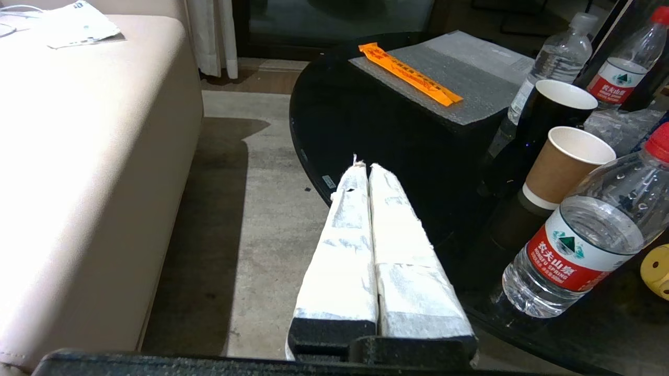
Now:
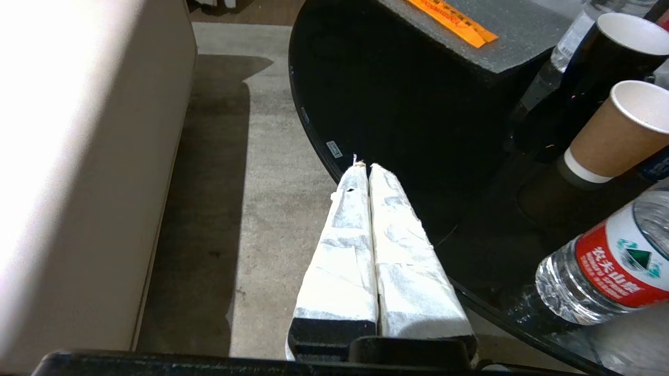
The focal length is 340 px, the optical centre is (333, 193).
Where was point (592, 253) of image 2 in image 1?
[538, 247]
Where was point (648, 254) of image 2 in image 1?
[573, 238]
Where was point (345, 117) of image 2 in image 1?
[337, 157]
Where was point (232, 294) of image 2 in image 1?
[226, 335]
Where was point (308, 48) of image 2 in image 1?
[305, 105]
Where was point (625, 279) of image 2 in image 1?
[562, 263]
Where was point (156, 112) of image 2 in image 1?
[169, 159]
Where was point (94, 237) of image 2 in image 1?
[113, 259]
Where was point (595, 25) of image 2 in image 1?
[534, 88]
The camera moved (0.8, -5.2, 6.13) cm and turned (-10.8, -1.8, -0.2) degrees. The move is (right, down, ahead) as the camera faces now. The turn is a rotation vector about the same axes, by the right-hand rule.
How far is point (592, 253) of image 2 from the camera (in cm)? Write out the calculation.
In image 1: (538, 247)
Lens distortion: small
Corrected for the turn = (538, 247) rotated by (10.8, 1.8, 0.2) degrees = (550, 184)
Parallax in y = 184 - 253 = -69 px
Pixels from centre = 184 - 193 = -9 px
Depth = (focal length × move down - pixels from centre × move ahead) / parallax = (340 × (-5.2) - (-9) × 6.13) / (-69) = (-1768 - (-55.17)) / (-69) = -1712.83 / (-69) = 24.8 cm
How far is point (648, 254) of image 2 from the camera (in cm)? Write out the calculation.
In image 1: (573, 238)
Lens distortion: small
Corrected for the turn = (573, 238) rotated by (10.8, 1.8, 0.2) degrees = (587, 175)
Parallax in y = 175 - 254 = -79 px
Pixels from centre = 175 - 193 = -18 px
Depth = (focal length × move down - pixels from centre × move ahead) / parallax = (340 × (-5.2) - (-18) × 6.13) / (-79) = (-1768 - (-110.34)) / (-79) = -1657.66 / (-79) = 21.0 cm
